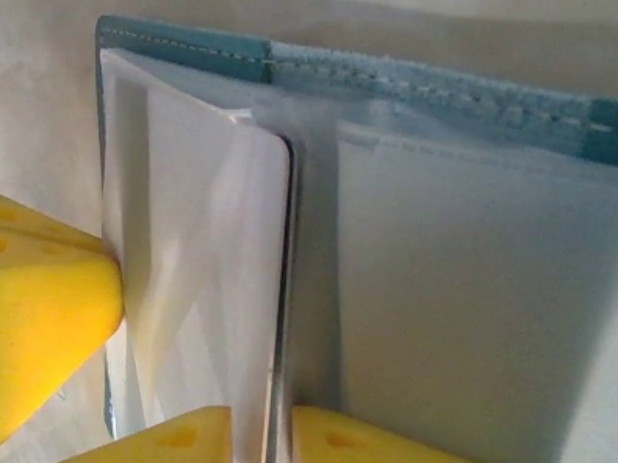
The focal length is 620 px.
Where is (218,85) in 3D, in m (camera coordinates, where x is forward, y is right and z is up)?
(0.101, -0.015, 0.024)

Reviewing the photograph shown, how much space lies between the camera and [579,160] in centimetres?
6.6

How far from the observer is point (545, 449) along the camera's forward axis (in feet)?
0.237

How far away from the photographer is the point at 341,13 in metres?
0.086

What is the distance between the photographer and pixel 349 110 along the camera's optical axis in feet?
0.277

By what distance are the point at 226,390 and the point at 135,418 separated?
46mm

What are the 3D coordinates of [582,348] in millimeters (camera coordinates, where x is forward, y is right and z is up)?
(67, 28, -12)

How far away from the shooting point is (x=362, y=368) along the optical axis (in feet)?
0.292

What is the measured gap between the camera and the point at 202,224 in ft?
0.343

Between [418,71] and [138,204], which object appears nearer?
[418,71]

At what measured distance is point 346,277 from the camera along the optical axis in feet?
0.290

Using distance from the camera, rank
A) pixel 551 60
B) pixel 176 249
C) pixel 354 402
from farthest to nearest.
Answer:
pixel 176 249 → pixel 354 402 → pixel 551 60

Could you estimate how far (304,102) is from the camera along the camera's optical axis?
90 millimetres

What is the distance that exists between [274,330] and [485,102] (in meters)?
0.046

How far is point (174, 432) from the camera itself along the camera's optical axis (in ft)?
0.264

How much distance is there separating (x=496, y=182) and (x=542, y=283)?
0.012m

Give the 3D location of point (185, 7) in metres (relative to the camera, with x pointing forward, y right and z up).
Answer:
(0.111, -0.023, 0.042)

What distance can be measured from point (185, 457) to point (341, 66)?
0.182 feet

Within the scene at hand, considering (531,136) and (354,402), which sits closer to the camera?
(531,136)

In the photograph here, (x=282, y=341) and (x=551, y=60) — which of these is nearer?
(x=551, y=60)

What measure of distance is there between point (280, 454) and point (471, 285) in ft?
0.143

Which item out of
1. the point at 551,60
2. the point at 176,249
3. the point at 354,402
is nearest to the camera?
the point at 551,60
